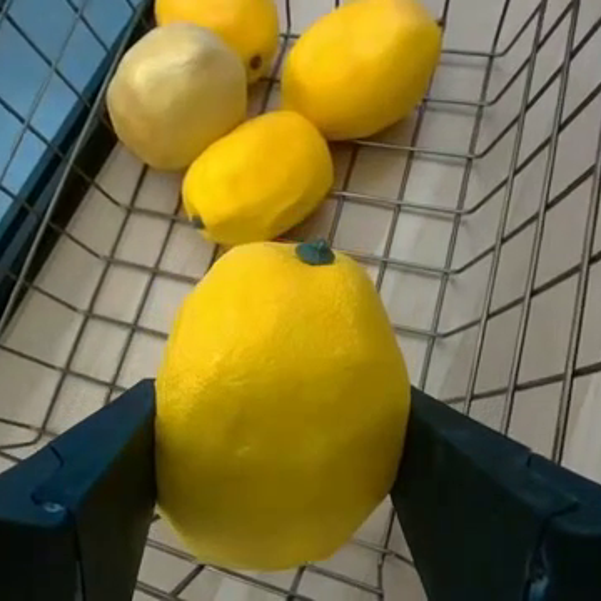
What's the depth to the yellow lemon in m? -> 0.082m
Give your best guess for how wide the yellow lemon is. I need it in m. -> 0.042m
